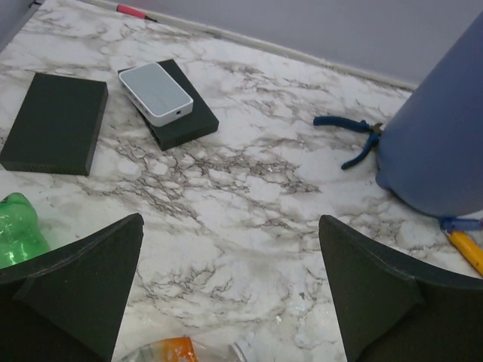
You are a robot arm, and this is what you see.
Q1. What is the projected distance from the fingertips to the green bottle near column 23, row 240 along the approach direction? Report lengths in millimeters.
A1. 66 mm

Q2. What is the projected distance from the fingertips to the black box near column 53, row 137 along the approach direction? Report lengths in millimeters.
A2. 217 mm

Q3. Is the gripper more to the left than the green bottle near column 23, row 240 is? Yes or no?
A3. no

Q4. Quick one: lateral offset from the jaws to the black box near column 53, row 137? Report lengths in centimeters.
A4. left by 24.7 cm

